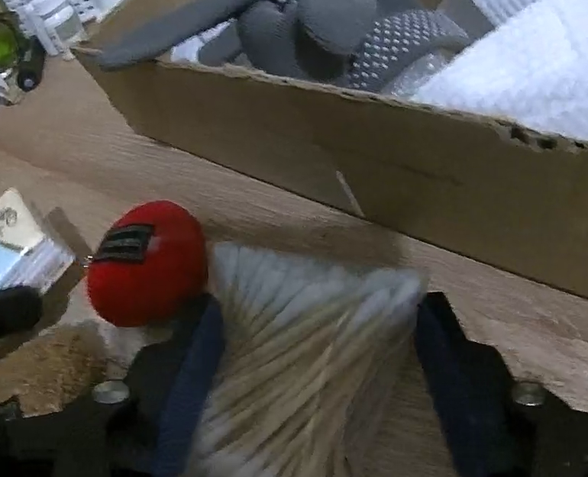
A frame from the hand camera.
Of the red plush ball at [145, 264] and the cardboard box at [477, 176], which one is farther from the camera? the red plush ball
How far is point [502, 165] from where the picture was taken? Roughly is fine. about 9 cm
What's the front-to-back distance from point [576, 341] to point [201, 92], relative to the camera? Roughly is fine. about 3 cm
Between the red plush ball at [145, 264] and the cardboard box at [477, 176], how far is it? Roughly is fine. about 11 cm
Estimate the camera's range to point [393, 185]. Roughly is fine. about 13 cm
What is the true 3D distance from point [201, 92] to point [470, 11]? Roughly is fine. about 12 cm
